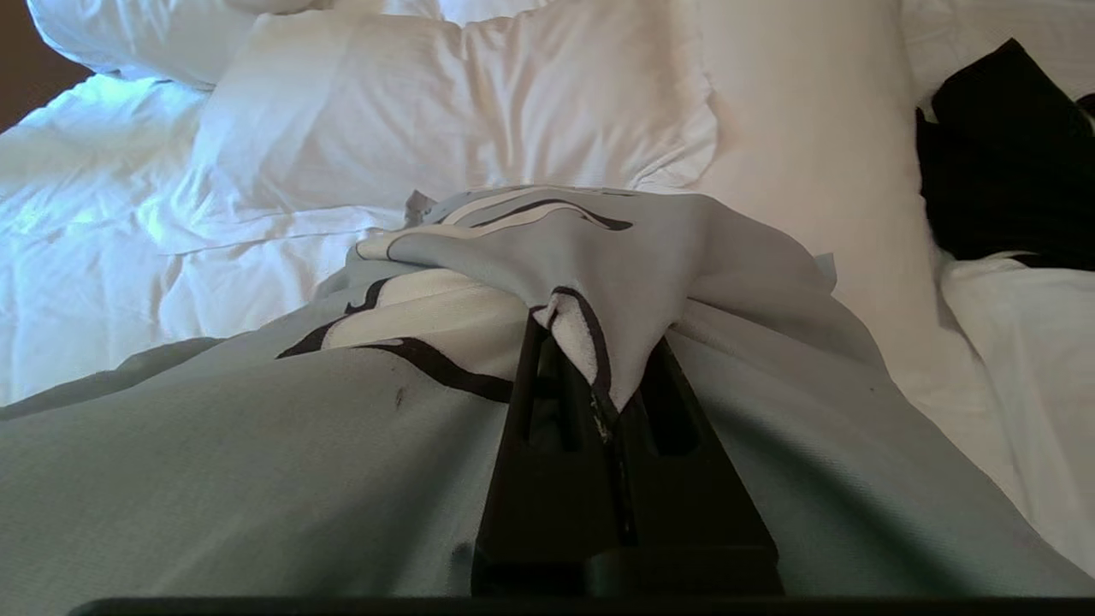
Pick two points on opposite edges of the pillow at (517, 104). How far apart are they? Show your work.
Real size ≈ 72.0 cm
Opposite edges: (198, 133), (708, 87)
Size in pixels = √((708 − 198)² + (133 − 87)²) = 512 px
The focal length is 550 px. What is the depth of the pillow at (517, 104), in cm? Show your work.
Depth = focal length × real size / size in pixels = 550 × 72.0 / 512 = 77.3 cm
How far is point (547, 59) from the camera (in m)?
0.728
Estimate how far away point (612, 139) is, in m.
0.672
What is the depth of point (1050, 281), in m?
0.599
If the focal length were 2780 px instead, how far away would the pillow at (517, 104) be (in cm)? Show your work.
Depth = focal length × real size / size in pixels = 2780 × 72.0 / 512 = 390.9 cm
